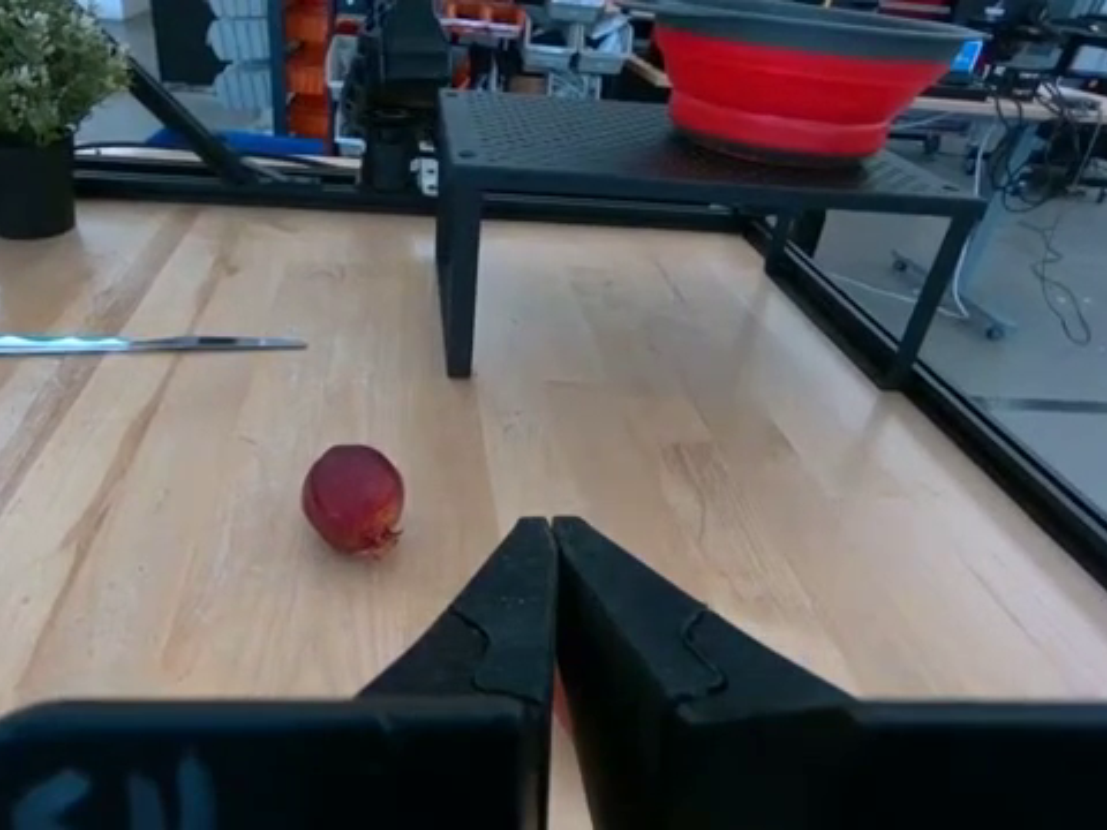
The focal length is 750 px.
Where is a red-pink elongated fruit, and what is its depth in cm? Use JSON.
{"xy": [356, 483], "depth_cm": 33.0}
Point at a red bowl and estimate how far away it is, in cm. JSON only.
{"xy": [796, 77], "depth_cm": 41.3}
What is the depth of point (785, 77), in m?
0.415
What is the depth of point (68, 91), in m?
0.545
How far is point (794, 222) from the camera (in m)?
0.665
